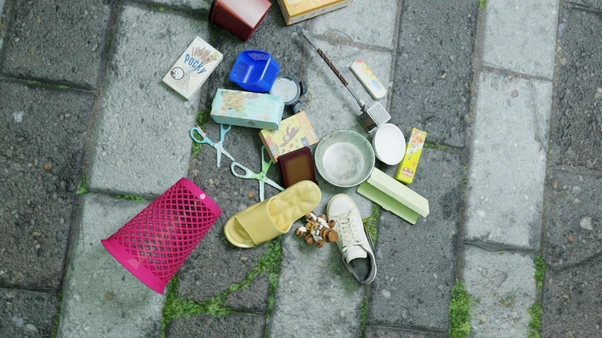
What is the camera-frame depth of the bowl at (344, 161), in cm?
112.9
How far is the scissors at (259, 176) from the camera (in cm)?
112.0
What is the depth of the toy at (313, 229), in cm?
108.3
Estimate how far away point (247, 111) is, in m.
1.052
